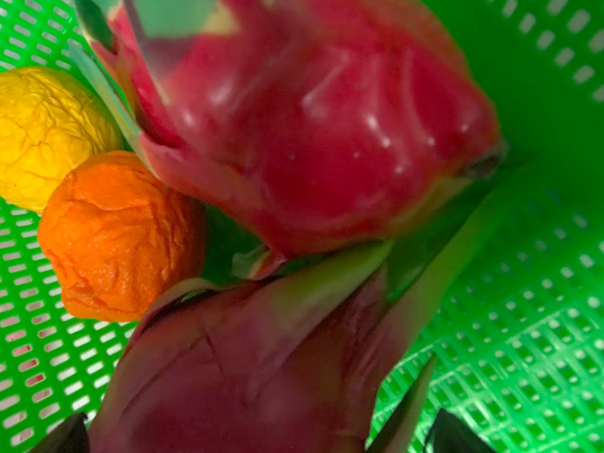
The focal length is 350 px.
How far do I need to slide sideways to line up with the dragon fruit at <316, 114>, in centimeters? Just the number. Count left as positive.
-1.2
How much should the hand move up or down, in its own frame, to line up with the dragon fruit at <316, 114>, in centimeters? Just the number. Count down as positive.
-7.7
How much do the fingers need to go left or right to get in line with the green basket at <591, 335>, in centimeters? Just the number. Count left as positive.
-11.5
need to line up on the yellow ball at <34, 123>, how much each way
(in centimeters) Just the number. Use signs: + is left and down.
[10.3, -5.8]
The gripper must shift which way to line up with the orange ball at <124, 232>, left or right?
left
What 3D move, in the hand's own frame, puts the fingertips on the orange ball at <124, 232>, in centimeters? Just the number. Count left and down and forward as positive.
[5.1, -2.8, 5.8]
